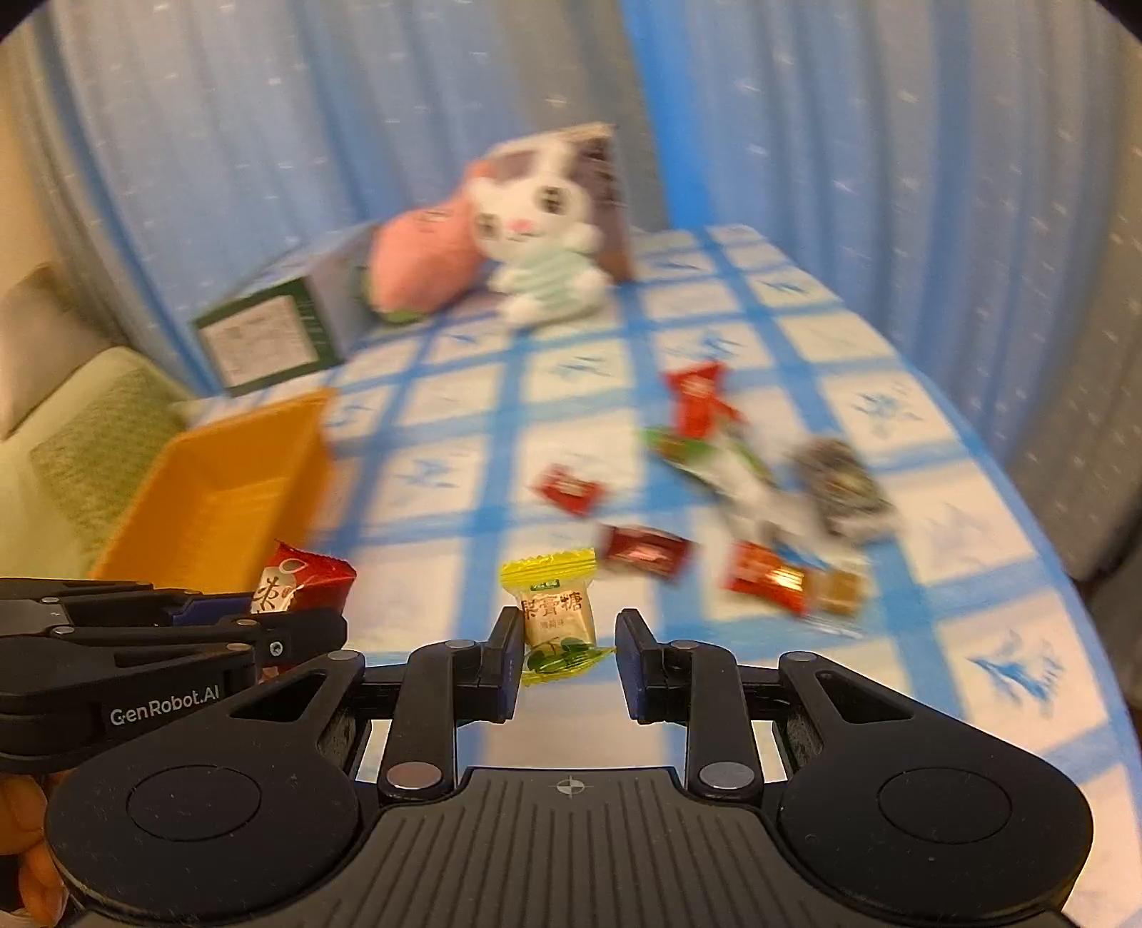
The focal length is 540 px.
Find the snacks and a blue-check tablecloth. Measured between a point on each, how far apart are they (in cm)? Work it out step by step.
Snacks: pixel (647, 554), depth ≈ 29.7 cm
Blue-check tablecloth: pixel (986, 664), depth ≈ 20.1 cm
Difference across the image ≈ 17.8 cm
Depth difference = 29.7 − 20.1 = 9.6 cm
Straight-line distance = √(difference across the image² + depth difference²) = √(17.8² + 9.6²) = 20.2 cm
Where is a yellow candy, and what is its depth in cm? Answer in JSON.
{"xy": [554, 614], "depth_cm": 14.6}
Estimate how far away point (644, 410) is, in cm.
40.7
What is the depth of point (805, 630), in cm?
25.0
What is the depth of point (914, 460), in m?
0.309
